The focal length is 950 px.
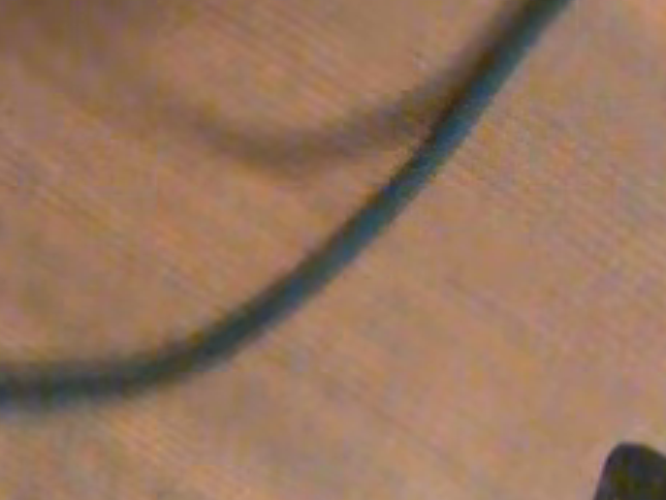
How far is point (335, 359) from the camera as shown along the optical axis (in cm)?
18.7

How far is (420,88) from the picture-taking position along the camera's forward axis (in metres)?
0.197

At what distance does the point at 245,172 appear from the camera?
0.186m

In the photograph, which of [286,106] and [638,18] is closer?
[286,106]

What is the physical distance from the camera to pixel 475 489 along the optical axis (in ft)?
0.629

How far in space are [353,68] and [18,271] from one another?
78mm

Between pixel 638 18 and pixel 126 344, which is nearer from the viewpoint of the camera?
pixel 126 344

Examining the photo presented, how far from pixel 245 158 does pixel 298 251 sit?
0.021 metres

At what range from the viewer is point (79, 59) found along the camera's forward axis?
0.586 feet

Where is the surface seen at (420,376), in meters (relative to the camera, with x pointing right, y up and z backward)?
(0.016, -0.024, -0.191)

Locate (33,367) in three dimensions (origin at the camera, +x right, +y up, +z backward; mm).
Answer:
(-55, -22, -171)

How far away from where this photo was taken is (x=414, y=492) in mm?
188

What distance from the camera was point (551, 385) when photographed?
0.198m

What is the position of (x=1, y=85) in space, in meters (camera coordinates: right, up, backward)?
(-0.064, 0.032, -0.174)

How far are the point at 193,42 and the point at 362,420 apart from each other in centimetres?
8.0

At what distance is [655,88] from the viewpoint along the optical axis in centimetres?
21.1

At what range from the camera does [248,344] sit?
18.2cm

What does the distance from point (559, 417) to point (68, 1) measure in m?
0.126

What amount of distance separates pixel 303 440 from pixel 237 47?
7.7 cm

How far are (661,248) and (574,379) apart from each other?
0.109 feet
